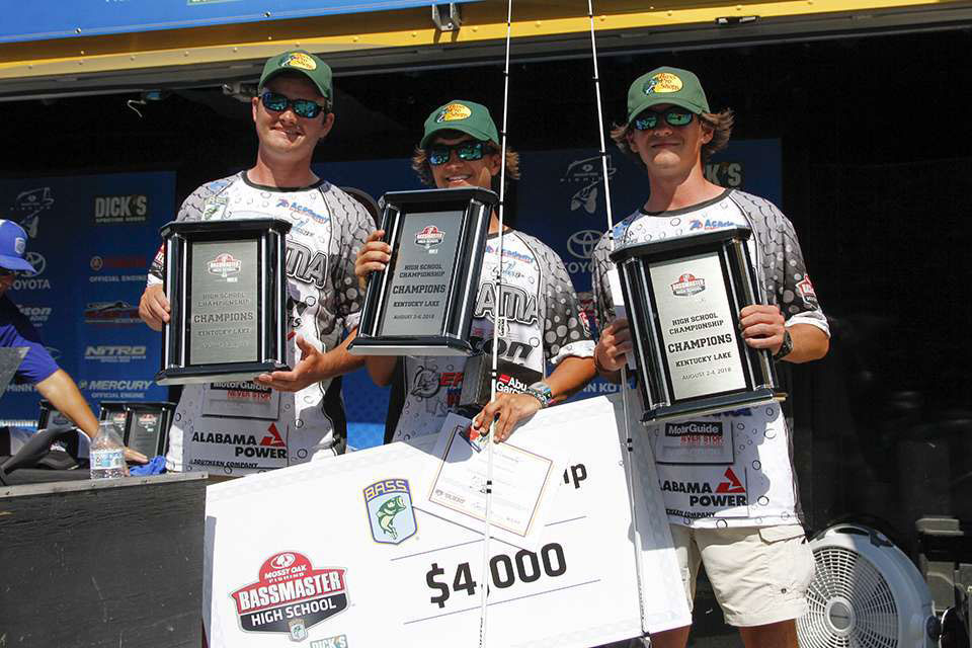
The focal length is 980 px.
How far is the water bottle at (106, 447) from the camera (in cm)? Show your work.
Endpoints: (106, 422), (109, 478)
Physical size ≈ 14.9 cm
Size in pixels = √((109 - 106)² + (478 - 422)²) = 56 px
Depth = focal length × physical size / size in pixels = 980 × 14.9 / 56 = 260.8 cm
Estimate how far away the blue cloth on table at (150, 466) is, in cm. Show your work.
Endpoints: (128, 471), (166, 464)
Physical size ≈ 11.9 cm
Size in pixels = √((166 - 128)² + (471 - 464)²) = 39 px
Depth = focal length × physical size / size in pixels = 980 × 11.9 / 39 = 299.0 cm
